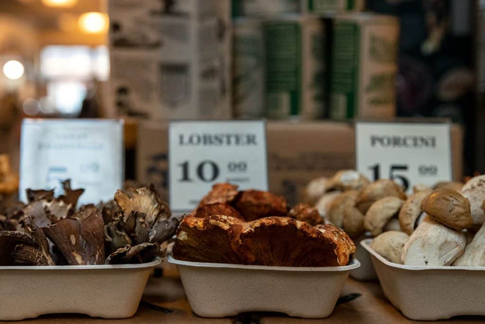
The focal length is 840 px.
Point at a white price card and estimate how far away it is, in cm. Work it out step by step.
Pixel: (73, 157)
Edges: (21, 153), (123, 161)
Size in pixels = √((123 − 21)² + (161 − 153)²) = 102 px
Actual size ≈ 11.3 cm
Depth = focal length × actual size / size in pixels = 840 × 11.3 / 102 = 93.1 cm
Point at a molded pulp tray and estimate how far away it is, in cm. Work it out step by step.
Pixel: (261, 289)
Edges: (184, 287), (341, 289)
Size in pixels = √((341 − 184)² + (289 − 287)²) = 157 px
Actual size ≈ 12.7 cm
Depth = focal length × actual size / size in pixels = 840 × 12.7 / 157 = 67.9 cm
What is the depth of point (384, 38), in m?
1.05
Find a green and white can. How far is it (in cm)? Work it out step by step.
Pixel: (363, 66)
Edges: (360, 117), (367, 13)
Size in pixels = √((367 − 360)² + (117 − 13)²) = 104 px
Actual size ≈ 13.1 cm
Depth = focal length × actual size / size in pixels = 840 × 13.1 / 104 = 105.8 cm
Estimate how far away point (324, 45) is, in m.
1.10
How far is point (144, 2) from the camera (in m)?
1.06
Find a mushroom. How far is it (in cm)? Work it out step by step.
Pixel: (145, 216)
Edges: (118, 190), (168, 237)
Size in pixels = √((168 − 118)² + (237 − 190)²) = 69 px
Actual size ≈ 5.8 cm
Depth = focal length × actual size / size in pixels = 840 × 5.8 / 69 = 70.6 cm
